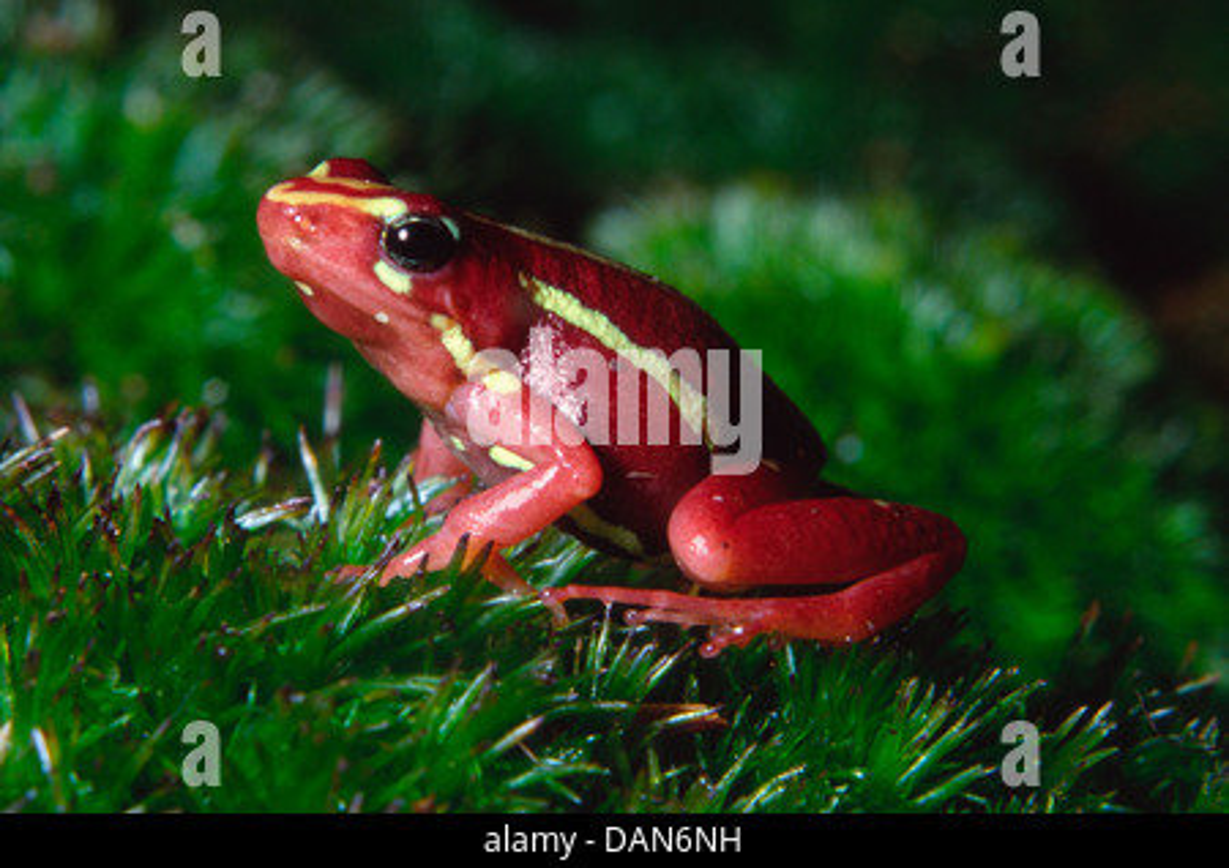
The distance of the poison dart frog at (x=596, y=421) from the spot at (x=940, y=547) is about 12 mm.
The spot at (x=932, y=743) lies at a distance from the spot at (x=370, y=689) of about 17 mm.
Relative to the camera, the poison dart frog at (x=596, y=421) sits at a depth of 57 mm.
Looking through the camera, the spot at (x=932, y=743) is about 51 mm away.
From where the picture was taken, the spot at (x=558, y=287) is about 57 mm away.
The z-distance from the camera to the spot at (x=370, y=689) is 48 mm.
